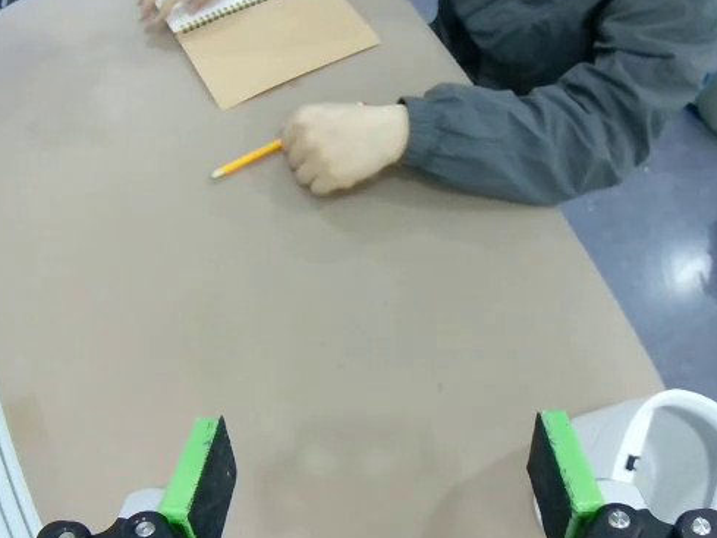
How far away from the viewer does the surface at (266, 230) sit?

about 50.1 cm

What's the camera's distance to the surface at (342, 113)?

about 46.9 cm

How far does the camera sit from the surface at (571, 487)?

about 9.9 cm

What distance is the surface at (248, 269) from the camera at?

about 48.6 cm

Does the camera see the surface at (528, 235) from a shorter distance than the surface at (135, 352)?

no

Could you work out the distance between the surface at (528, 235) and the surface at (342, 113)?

about 22.1 cm

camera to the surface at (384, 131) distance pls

about 47.1 cm

